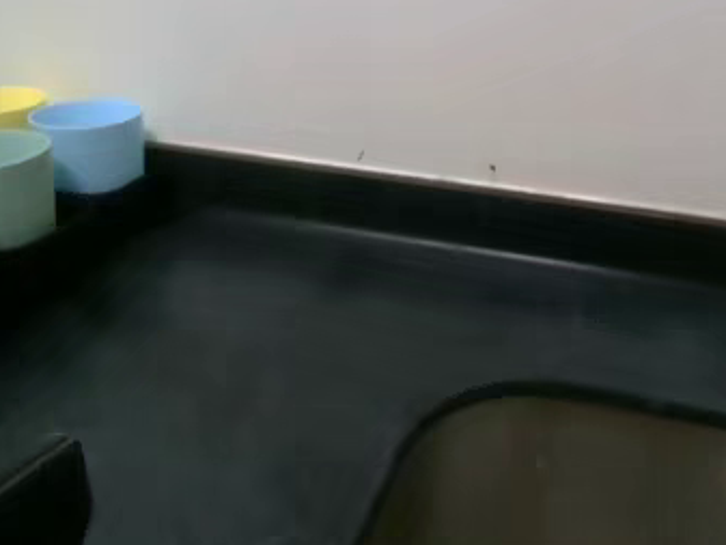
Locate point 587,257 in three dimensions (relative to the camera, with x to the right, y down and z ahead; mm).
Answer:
(161, -11, 494)

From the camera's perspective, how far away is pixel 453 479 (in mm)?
330

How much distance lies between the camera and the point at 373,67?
50.2cm

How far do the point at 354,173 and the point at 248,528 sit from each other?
0.295 metres

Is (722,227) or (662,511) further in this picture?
(722,227)

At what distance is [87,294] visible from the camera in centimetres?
47.8

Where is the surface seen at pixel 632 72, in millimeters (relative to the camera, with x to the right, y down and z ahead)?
(176, -131, 441)

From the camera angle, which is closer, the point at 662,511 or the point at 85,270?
the point at 662,511

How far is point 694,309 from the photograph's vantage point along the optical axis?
0.441m

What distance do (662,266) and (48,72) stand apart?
51.4 cm

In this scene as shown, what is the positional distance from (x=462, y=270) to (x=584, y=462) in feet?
0.612

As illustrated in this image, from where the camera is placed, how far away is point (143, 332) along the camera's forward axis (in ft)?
1.437

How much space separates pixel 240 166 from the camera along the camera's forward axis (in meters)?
0.565

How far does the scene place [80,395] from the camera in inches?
15.25

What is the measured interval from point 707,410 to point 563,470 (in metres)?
0.091

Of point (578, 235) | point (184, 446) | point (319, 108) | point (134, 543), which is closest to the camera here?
point (134, 543)

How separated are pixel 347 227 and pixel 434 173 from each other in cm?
8.1

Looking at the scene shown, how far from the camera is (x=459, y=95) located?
48.9 centimetres

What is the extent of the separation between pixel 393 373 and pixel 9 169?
0.855 feet

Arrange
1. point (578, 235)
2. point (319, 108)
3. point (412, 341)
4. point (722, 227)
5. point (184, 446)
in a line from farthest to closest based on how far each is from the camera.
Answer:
point (319, 108) → point (578, 235) → point (722, 227) → point (412, 341) → point (184, 446)

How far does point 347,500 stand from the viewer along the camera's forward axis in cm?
31.6

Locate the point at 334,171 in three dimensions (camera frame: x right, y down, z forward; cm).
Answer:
(-2.0, -7.7, 53.9)
